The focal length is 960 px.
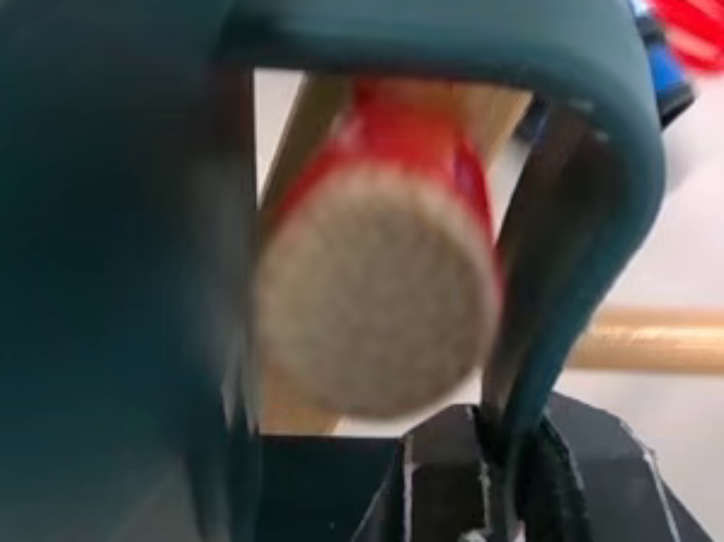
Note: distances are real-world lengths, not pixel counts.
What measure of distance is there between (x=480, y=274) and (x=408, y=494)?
18 mm

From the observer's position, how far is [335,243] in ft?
0.24

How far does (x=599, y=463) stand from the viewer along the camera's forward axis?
0.242 ft

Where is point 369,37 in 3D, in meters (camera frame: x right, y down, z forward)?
(0.001, -0.014, 0.059)

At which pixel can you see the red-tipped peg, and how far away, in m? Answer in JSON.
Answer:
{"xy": [374, 281], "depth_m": 0.075}

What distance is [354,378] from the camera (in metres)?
0.08

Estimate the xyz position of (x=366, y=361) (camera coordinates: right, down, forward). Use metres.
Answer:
(0.000, 0.008, 0.080)

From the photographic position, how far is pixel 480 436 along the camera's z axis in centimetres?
8.1

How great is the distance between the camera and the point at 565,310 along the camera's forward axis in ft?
0.23

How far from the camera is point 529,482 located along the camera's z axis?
80 mm

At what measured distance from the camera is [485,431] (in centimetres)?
8.2

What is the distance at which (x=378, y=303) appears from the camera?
7.6cm
